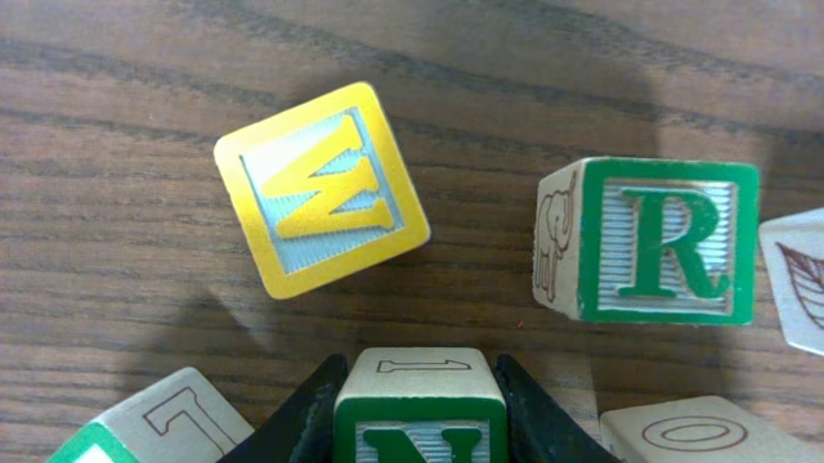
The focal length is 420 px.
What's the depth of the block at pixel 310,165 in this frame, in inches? Looks like 2.8 in.
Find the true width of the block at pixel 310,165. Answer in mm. Close to 30 mm.
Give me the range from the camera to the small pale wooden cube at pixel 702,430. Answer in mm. About 84 mm.
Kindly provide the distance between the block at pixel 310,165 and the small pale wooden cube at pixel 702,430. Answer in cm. About 9.3 cm.
